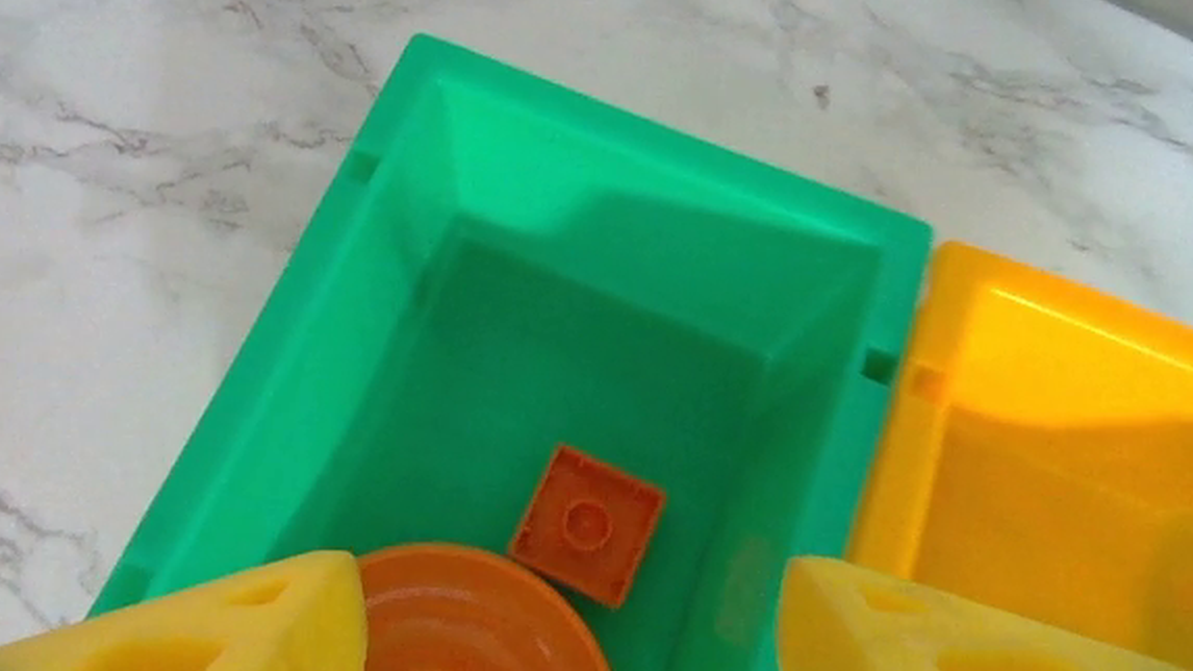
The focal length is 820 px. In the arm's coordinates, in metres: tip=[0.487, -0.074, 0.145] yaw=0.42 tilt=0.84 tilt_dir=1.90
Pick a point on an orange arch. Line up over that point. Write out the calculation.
Orange arch: pixel (496, 649)
Going straight down, the gripper lands at: (527, 602)
Error right in the image ≈ -0.007 m
Error up in the image ≈ -0.011 m
Image right, in the arm's axes = (cos(yaw), sin(yaw)) = (cos(0.42), sin(0.42)) = (0.913, 0.408)
Image up, in the arm's axes = (-sin(yaw), cos(yaw)) = (-0.408, 0.913)
Move = error right · image right + error up · image up = -0.007 · (0.913, 0.408) + (-0.011) · (-0.408, 0.913) = (-0.002, -0.013) m
Target = tip + move = (0.487, -0.074) + (-0.002, -0.013) = (0.485, -0.087) m
Distance to move = √((-0.002)² + (-0.013)²) = 0.013 m
Lined up before moving (within 0.02 m)? 0.013 < 0.02, so yes
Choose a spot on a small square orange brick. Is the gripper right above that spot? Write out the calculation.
Small square orange brick: pixel (588, 526)
Going straight down, the gripper lands at: (527, 602)
Error right in the image ≈ 0.015 m
Error up in the image ≈ 0.019 m
Image right, in the arm's axes = (cos(yaw), sin(yaw)) = (cos(0.42), sin(0.42)) = (0.913, 0.408)
Image up, in the arm's axes = (-sin(yaw), cos(yaw)) = (-0.408, 0.913)
Move = error right · image right + error up · image up = 0.015 · (0.913, 0.408) + 0.019 · (-0.408, 0.913) = (0.006, 0.023) m
Target = tip + move = (0.487, -0.074) + (0.006, 0.023) = (0.493, -0.051) m
Distance to move = √(0.006² + 0.023²) = 0.024 m
Lined up (within 0.02 m)? 0.024 ≥ 0.02, so no
